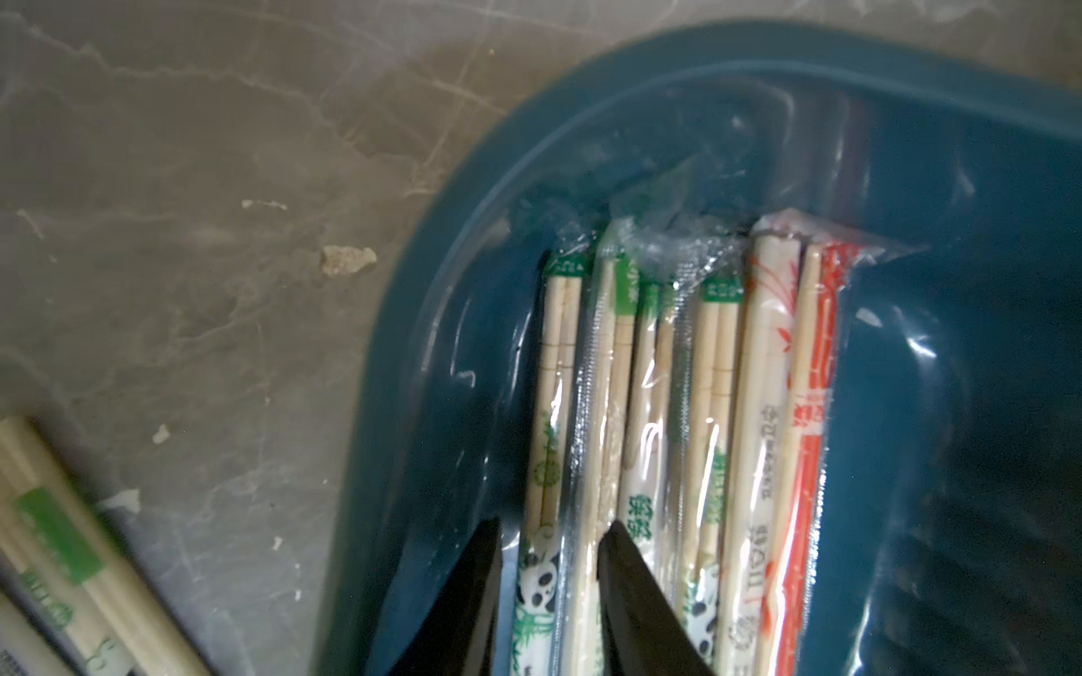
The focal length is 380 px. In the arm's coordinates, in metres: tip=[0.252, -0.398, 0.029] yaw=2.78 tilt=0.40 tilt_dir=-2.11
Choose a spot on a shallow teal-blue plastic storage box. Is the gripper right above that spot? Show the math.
Shallow teal-blue plastic storage box: at (937, 378)
Where the gripper would land: (542, 539)
Error right in the picture: about 0.120 m
Error up in the picture: about 0.034 m
Picture right, in the arm's axes = (cos(yaw), sin(yaw)) = (cos(2.78), sin(2.78)) = (-0.935, 0.354)
Picture up, in the arm's axes = (-sin(yaw), cos(yaw)) = (-0.354, -0.935)
Move = error right * picture right + error up * picture up = 0.120 * (-0.935, 0.354) + 0.034 * (-0.354, -0.935) = (-0.124, 0.011) m
New position = tip + move = (0.252, -0.398) + (-0.124, 0.011) = (0.128, -0.387) m
Distance to move = sqrt((-0.124)^2 + 0.011^2) = 0.124 m
Lined up (within 0.02 m)? 0.124 >= 0.02, so no
